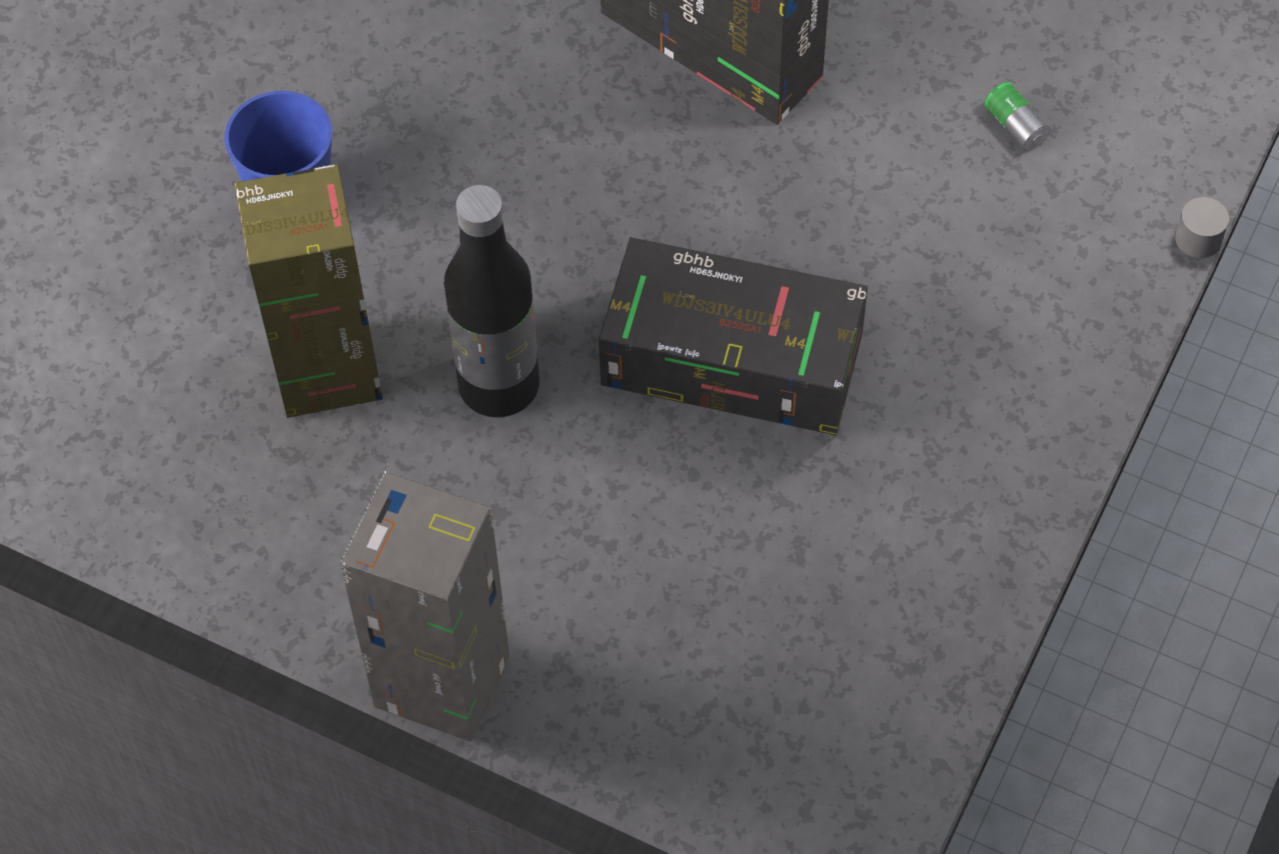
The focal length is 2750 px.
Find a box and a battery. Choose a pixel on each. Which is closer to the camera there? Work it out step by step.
Box: pixel (428, 604), depth ≈ 169.5 cm
Battery: pixel (1017, 116), depth ≈ 209.2 cm
Comparison: 169.5 < 209.2
Closer: box
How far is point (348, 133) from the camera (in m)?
2.122
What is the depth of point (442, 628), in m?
1.719
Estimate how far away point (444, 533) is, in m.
1.701
